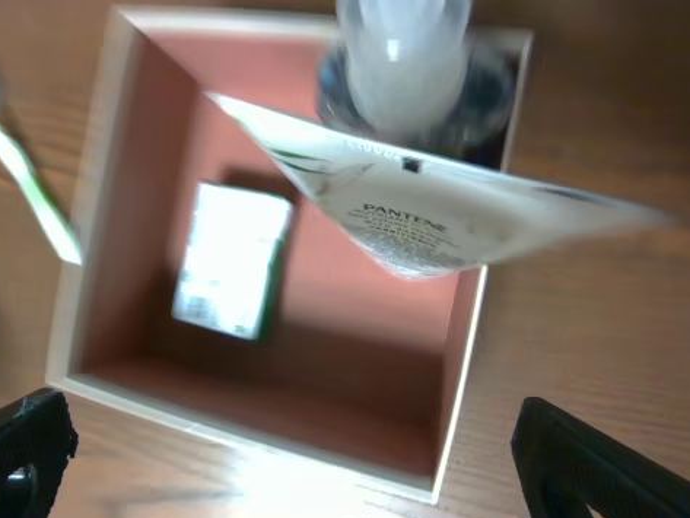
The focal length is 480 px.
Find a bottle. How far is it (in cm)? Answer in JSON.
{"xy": [415, 82], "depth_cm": 14.4}
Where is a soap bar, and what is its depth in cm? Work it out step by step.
Location: (229, 272)
Endpoints: (218, 330), (248, 190)
Size in pixels = √((248 − 218)² + (330 − 190)²) = 143 px
True size ≈ 8.6 cm
Distance = focal length × true size ÷ size in pixels = 480 × 8.6 ÷ 143 = 28.9 cm
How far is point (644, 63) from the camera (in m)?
0.25
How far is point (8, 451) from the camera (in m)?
0.08
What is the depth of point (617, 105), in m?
0.26
